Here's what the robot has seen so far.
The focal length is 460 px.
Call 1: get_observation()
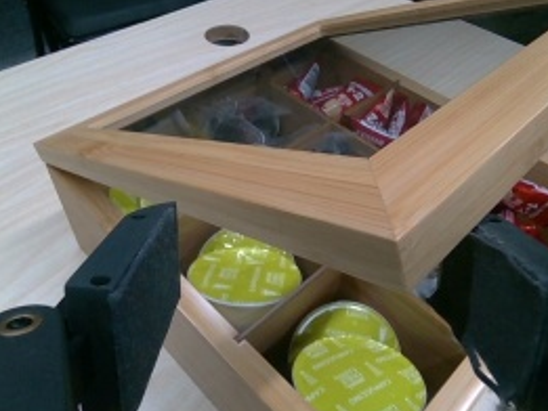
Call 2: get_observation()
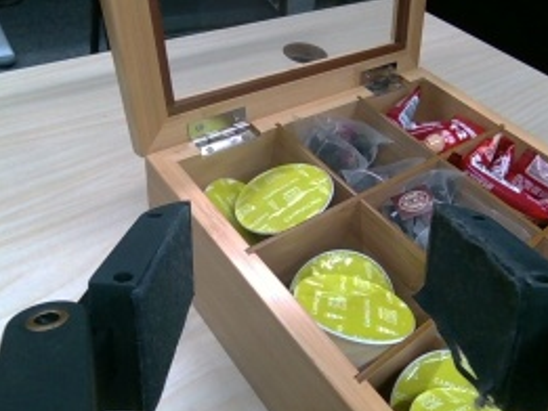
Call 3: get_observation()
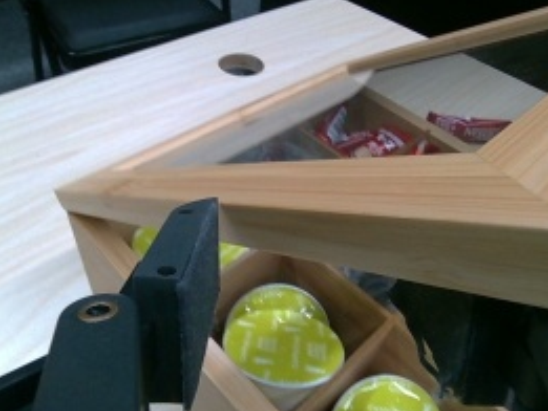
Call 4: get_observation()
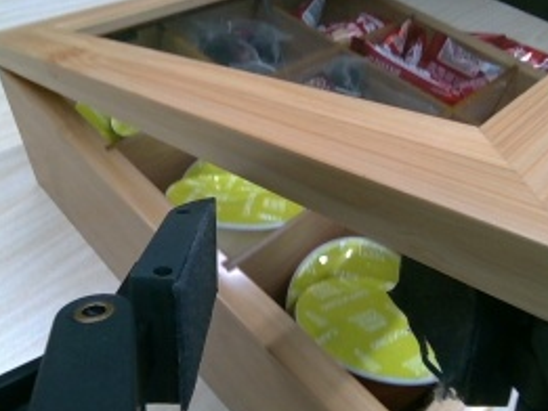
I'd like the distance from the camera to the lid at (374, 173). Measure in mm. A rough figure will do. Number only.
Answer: 75
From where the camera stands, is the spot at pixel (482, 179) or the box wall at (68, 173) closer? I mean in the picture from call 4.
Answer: spot at pixel (482, 179)
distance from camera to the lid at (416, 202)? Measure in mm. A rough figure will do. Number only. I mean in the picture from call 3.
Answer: 80
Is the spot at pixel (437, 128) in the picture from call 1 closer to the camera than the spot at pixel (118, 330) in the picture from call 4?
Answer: No.
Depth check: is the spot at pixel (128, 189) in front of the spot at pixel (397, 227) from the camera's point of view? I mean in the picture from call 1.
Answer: No.
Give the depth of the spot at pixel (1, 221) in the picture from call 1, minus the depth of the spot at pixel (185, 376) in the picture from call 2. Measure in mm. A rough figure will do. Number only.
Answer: 80
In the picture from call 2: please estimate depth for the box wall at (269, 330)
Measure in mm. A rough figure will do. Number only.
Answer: 189
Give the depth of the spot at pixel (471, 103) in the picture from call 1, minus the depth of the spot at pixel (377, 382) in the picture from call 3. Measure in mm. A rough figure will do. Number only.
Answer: -82
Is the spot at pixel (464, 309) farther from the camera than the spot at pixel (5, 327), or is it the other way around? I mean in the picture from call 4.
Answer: spot at pixel (5, 327)
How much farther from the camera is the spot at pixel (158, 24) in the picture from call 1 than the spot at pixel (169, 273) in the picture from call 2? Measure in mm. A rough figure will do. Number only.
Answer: 436
